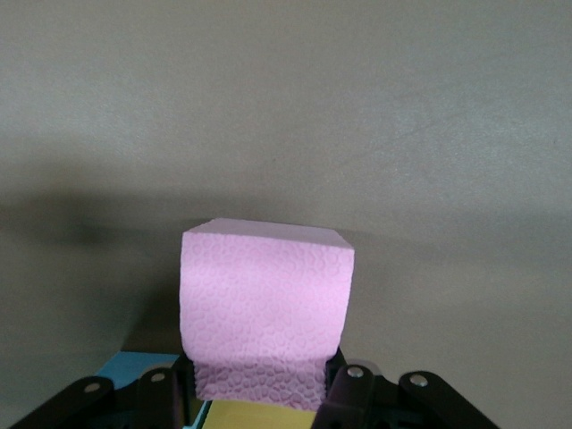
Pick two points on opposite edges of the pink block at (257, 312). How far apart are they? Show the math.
Actual size: about 5.6 cm
Edge pixels: (180, 305), (343, 321)
Size in the image = sqrt((343 - 180)^2 + (321 - 305)^2) = 164 px
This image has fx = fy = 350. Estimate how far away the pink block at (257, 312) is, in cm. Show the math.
Depth = focal length * actual size / size in the image = 350 * 5.6 / 164 = 12.0 cm
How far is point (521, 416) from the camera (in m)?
0.209
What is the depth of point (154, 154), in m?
0.197
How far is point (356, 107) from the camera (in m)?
0.192
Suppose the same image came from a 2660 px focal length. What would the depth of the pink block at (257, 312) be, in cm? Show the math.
Depth = focal length * actual size / size in the image = 2660 * 5.6 / 164 = 90.8 cm
